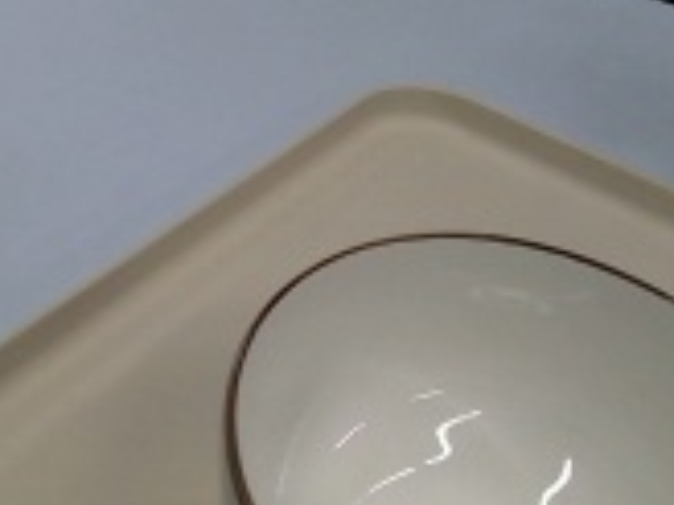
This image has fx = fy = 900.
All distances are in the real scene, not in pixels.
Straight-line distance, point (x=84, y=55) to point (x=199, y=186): 4 inches.
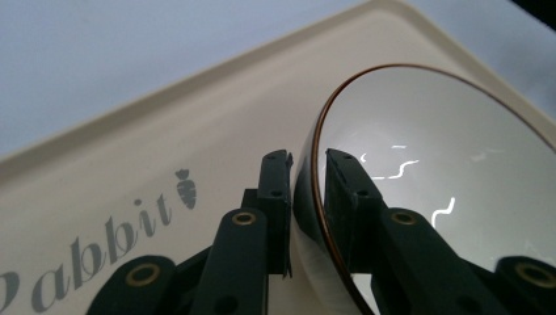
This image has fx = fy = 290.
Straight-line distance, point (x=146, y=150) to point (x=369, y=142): 4 inches.
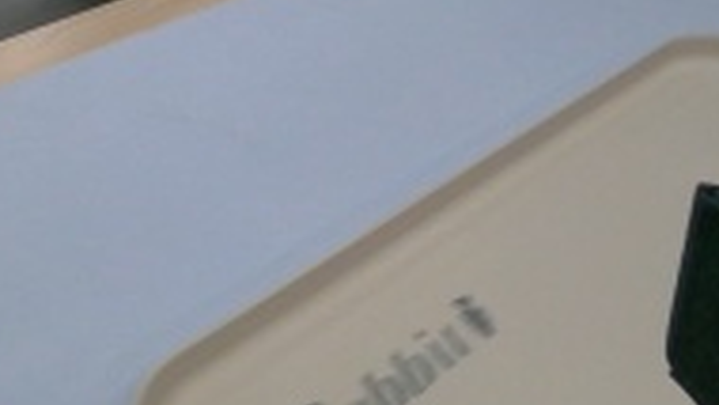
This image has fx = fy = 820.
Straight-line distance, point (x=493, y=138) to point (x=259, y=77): 5 inches.
